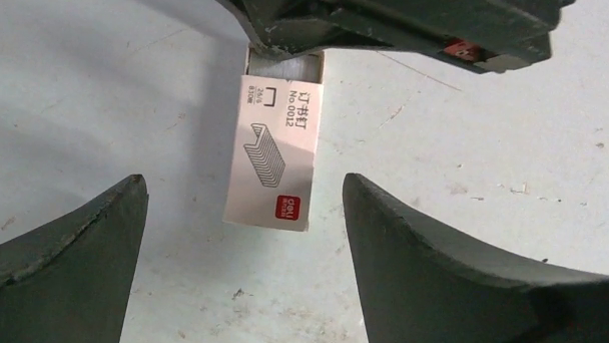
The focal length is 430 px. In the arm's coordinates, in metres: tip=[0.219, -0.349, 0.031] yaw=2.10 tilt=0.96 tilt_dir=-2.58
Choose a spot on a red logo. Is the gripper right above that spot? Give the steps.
Red logo: at (287, 206)
Going straight down, the gripper lands at: (245, 181)
Gap right in the picture ≈ 0.016 m
Gap up in the picture ≈ -0.009 m
Picture right, in the arm's axes = (cos(yaw), sin(yaw)) = (cos(2.10), sin(2.10)) = (-0.505, 0.863)
Picture up, in the arm's axes = (-sin(yaw), cos(yaw)) = (-0.863, -0.505)
Move = gap right · picture right + gap up · picture up = 0.016 · (-0.505, 0.863) + (-0.009) · (-0.863, -0.505) = (0.000, 0.018) m
Goal = tip + move = (0.219, -0.349) + (0.000, 0.018) = (0.219, -0.331) m
Length of the move = √(0.000² + 0.018²) = 0.018 m
Lined up (within 0.02 m)? 0.018 < 0.02, so yes
